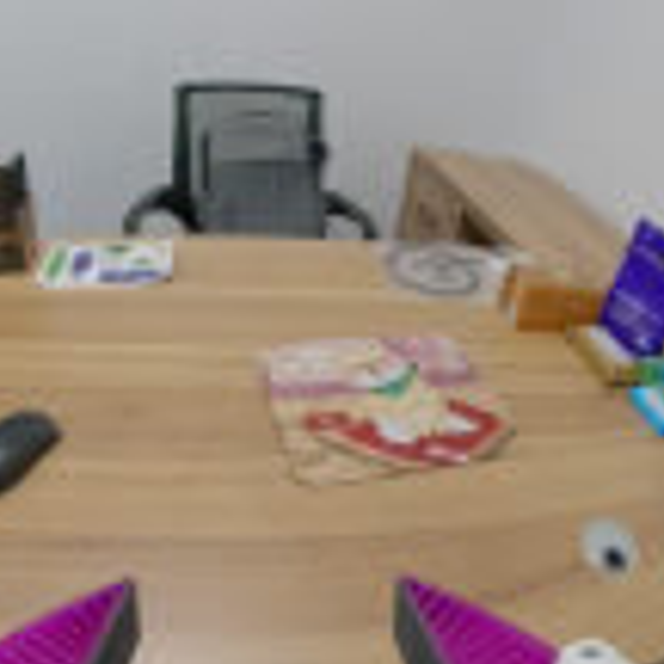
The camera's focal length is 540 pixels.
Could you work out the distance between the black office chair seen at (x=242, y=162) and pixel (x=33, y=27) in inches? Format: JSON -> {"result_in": 38.0}
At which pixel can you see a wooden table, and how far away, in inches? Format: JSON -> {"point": [199, 531], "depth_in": 15.7}
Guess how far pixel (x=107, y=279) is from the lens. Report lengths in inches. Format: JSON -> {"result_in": 27.4}
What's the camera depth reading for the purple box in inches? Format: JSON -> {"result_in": 27.6}
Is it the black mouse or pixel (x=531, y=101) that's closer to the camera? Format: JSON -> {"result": "black mouse"}
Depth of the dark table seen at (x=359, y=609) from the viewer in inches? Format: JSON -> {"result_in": null}
